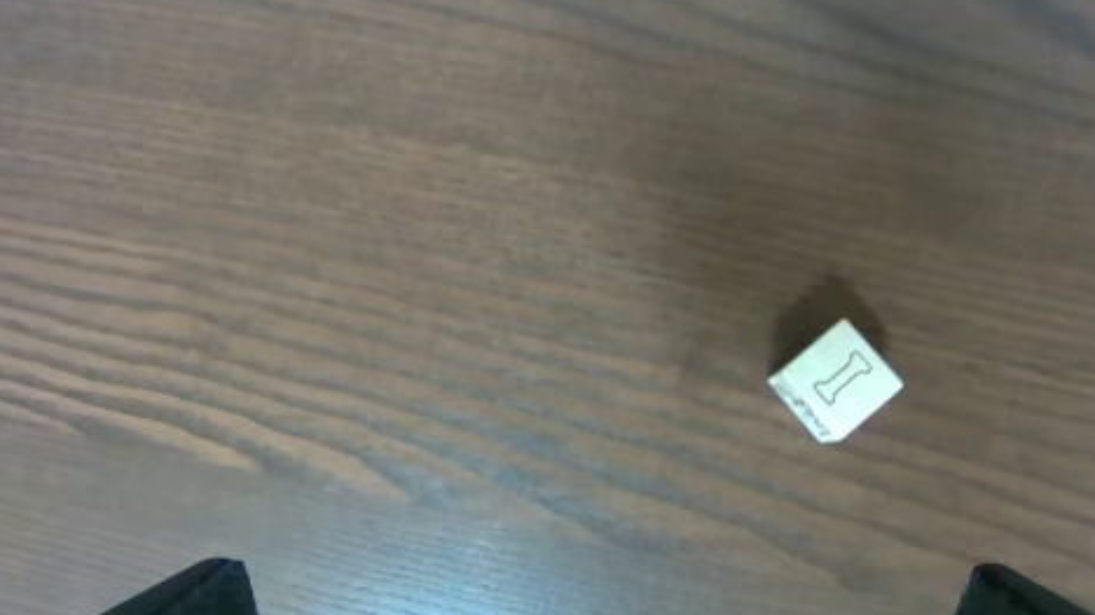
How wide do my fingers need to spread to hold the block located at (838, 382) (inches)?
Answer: 1.3 in
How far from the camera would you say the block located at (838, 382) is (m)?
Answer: 0.256 m
